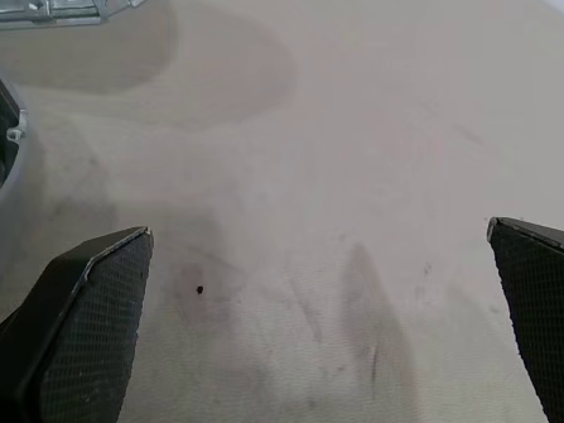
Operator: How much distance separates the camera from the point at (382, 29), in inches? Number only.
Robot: 11.0
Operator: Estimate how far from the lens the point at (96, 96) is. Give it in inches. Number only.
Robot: 6.1
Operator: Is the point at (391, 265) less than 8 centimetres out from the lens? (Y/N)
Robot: N
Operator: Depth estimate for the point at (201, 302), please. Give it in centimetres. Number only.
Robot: 12.2
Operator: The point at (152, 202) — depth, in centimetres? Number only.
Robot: 13.6
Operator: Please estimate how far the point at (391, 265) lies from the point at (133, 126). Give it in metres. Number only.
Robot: 0.092
